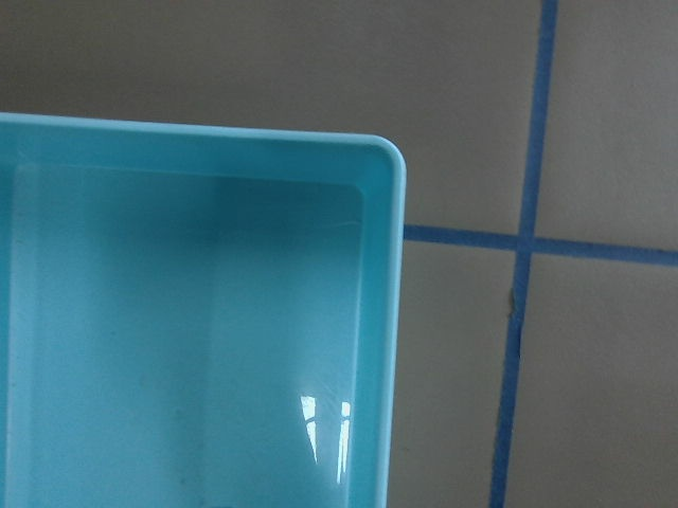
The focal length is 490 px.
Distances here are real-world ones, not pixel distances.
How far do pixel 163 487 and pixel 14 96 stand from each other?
27.0 centimetres

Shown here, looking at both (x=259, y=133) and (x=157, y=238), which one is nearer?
(x=259, y=133)

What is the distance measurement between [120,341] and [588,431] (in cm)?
31.0

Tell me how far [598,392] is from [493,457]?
8.1cm

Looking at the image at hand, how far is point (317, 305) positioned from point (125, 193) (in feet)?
0.465

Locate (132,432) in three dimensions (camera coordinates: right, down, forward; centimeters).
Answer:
(-13.4, 11.7, 31.7)

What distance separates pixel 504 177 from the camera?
1.031 feet

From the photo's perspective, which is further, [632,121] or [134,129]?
[632,121]

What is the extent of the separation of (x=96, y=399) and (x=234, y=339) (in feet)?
0.323

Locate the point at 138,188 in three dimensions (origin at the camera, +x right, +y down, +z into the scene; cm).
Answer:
(-12.9, -4.1, 31.2)

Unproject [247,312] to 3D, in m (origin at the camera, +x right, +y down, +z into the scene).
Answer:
(-0.059, 0.039, 0.313)

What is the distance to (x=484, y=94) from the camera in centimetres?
31.2

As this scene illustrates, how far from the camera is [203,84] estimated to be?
12.29 inches

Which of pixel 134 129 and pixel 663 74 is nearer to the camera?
pixel 134 129

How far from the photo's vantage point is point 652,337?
0.318 meters

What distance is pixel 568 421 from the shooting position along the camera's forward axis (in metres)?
0.320

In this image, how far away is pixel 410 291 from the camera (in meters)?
0.316

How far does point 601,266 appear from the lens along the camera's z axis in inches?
12.47

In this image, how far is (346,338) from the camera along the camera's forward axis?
314mm

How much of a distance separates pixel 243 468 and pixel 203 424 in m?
0.038

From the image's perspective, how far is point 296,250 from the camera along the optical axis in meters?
0.312
